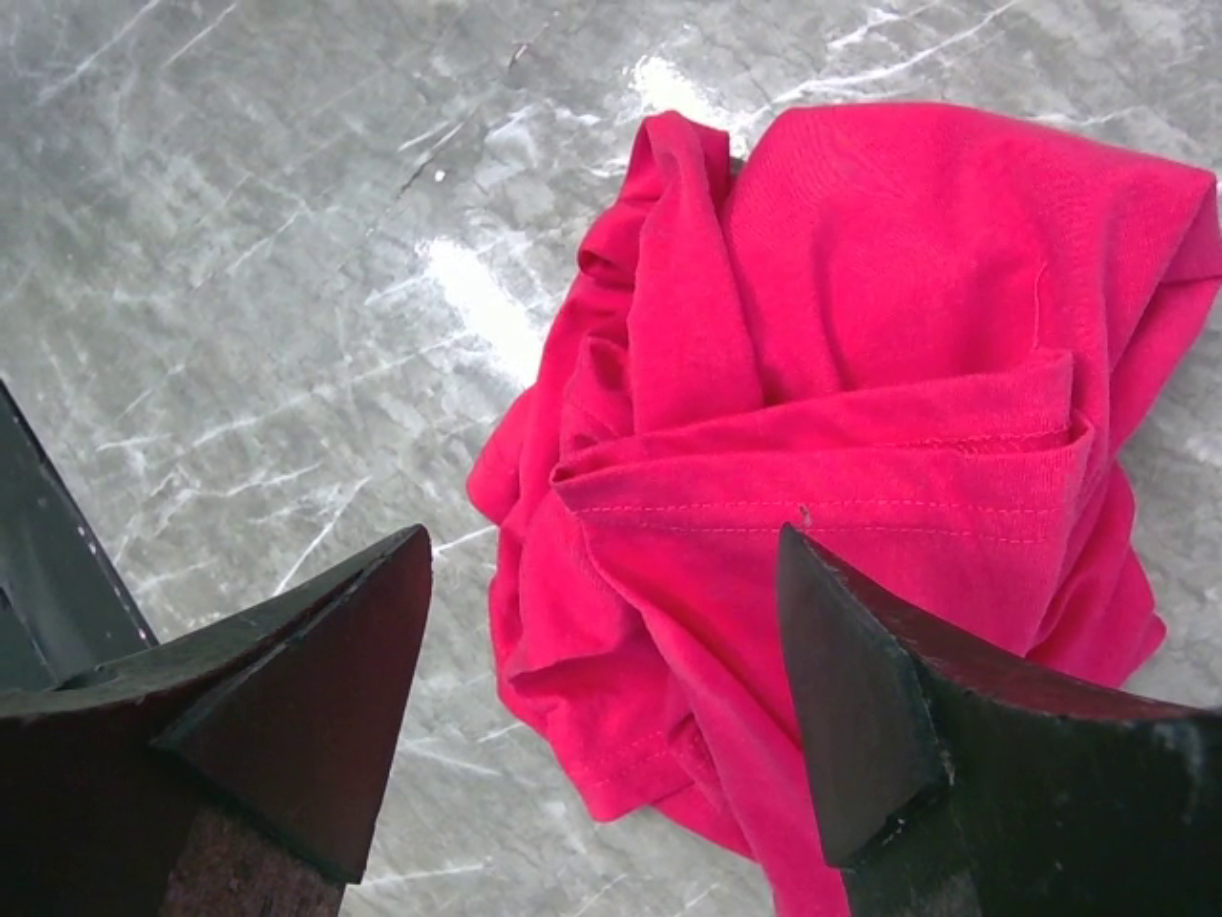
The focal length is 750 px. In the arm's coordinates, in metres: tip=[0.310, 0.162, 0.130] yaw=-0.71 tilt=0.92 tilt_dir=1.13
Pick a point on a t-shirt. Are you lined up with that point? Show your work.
T-shirt: pixel (862, 381)
Going straight down, the gripper lands at: (671, 524)
Gap right in the image ≈ 0.047 m
Gap up in the image ≈ 0.038 m
Image right, in the arm's axes = (cos(yaw), sin(yaw)) = (cos(-0.71), sin(-0.71)) = (0.758, -0.652)
Image up, in the arm's axes = (-sin(yaw), cos(yaw)) = (0.652, 0.758)
Move = gap right × image right + gap up × image up = 0.047 × (0.758, -0.652) + 0.038 × (0.652, 0.758) = (0.060, -0.002) m
New position = tip + move = (0.310, 0.162) + (0.060, -0.002) = (0.370, 0.160) m
Length of the move = √(0.060² + (-0.002)²) = 0.060 m
Lined up (within 0.02 m)? 0.060 ≥ 0.02, so no
